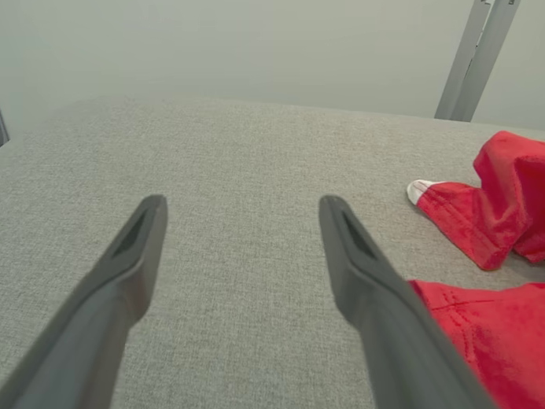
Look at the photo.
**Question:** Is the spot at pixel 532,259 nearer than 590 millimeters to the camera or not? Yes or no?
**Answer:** Yes.

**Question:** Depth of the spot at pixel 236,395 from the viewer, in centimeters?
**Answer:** The depth is 19.2 centimeters.

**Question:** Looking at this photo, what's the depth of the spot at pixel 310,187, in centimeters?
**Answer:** Its depth is about 32.2 centimeters.

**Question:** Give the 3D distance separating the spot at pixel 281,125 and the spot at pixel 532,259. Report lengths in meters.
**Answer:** About 0.249 meters.

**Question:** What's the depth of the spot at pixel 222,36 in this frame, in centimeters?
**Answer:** Around 70.8 centimeters.

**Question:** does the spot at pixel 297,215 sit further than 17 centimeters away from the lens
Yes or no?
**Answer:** Yes.

